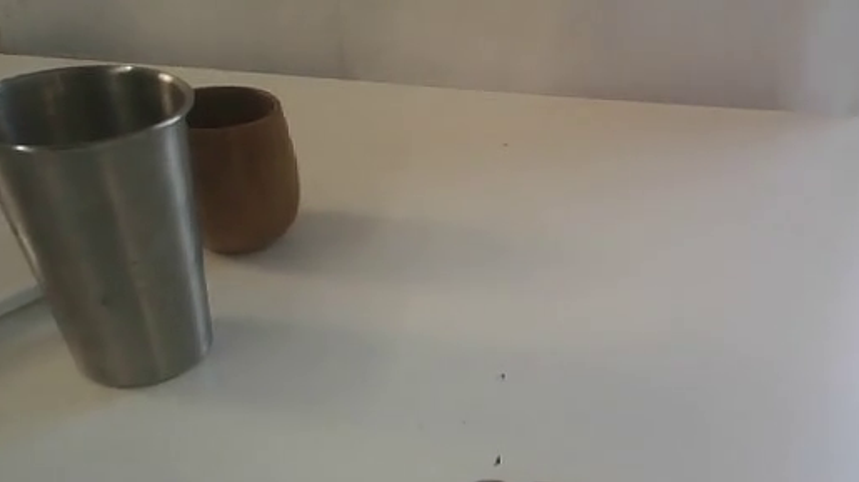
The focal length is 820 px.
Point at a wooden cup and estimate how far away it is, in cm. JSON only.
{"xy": [242, 164], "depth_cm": 42.2}
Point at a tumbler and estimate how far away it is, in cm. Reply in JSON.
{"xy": [107, 220], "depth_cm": 31.1}
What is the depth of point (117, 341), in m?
0.347
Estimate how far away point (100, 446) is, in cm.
33.4
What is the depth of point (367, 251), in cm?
47.2
